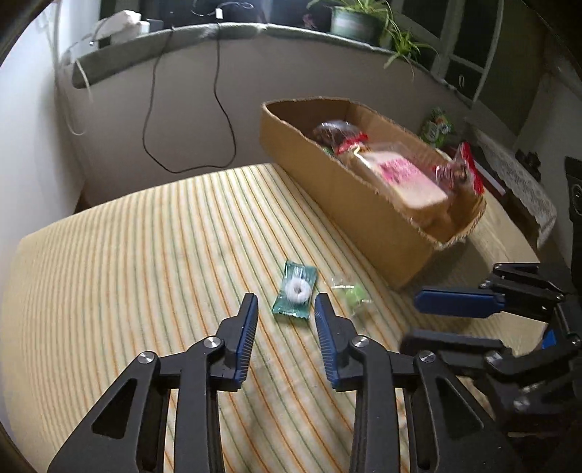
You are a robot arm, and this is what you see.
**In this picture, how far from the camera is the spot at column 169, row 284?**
147 mm

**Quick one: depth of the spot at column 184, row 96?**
377 mm

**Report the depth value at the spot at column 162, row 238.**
171 mm

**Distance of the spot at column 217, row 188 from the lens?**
221 mm

